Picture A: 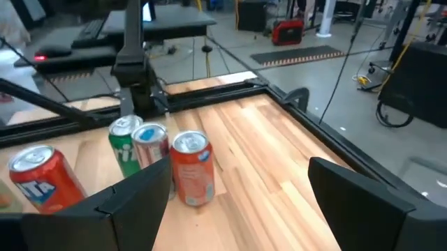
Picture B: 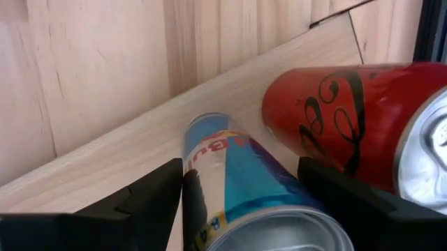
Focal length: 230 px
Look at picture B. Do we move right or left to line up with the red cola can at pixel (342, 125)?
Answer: right
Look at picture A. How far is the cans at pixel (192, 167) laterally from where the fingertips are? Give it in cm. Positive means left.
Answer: 5.3
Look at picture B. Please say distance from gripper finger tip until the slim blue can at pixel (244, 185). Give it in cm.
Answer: 3.5
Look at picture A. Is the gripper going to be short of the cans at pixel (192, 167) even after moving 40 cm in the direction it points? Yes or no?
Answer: No.
